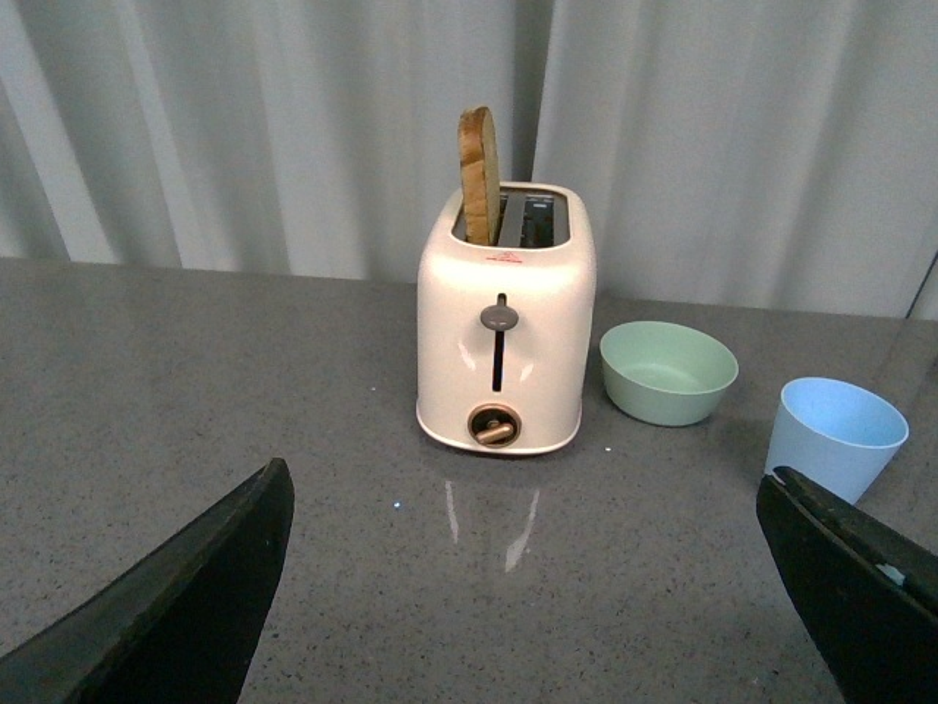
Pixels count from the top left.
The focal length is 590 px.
Suppose you stand behind the camera facing the same way. Which shoulder, right or left, is the cup closer to?
=> right
If something struck the cup on its left as seen in the photo, would the cup move toward the middle or the edge of the frame?
=> the edge
